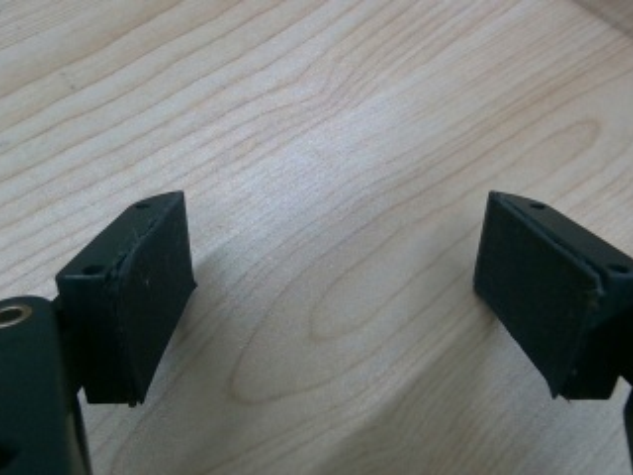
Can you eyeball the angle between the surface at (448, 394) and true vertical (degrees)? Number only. 90
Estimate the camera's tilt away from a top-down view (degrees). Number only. 24
